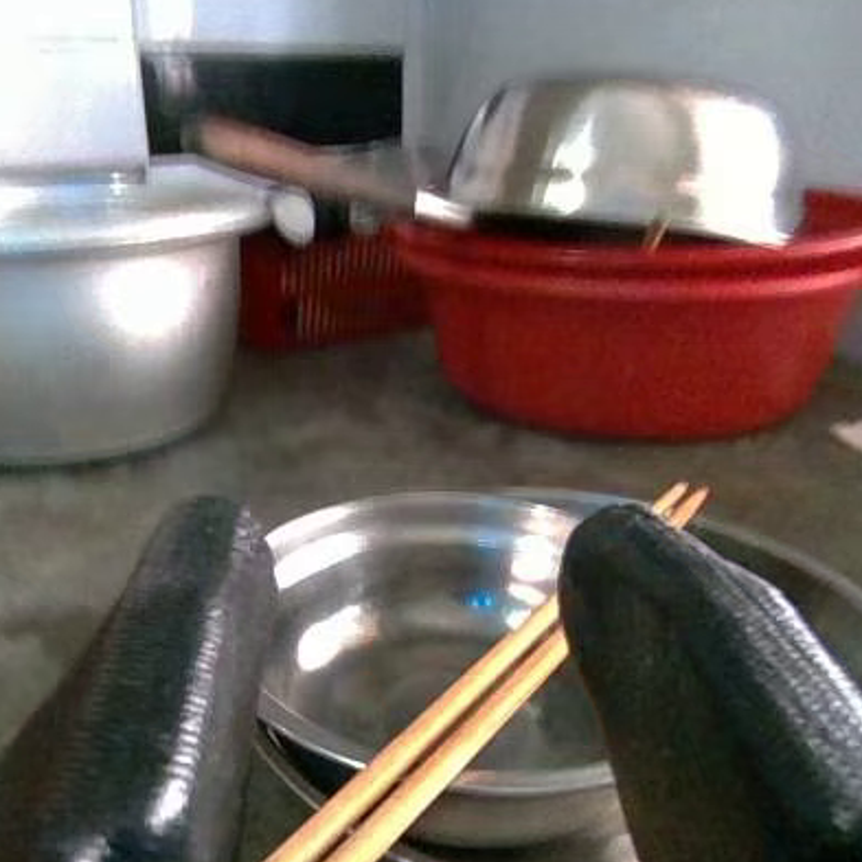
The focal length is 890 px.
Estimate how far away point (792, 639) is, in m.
0.069
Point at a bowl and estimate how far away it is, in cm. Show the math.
Location: (624, 152)
Endpoints: (464, 135), (789, 170)
Apparent span = √((789 - 464)² + (170 - 135)²) = 327 px
Actual span ≈ 16.6 cm
Distance = focal length · actual span / apparent span = 890 · 16.6 / 327 = 45.2 cm
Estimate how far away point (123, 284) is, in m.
0.398
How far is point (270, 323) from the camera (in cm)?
61.1
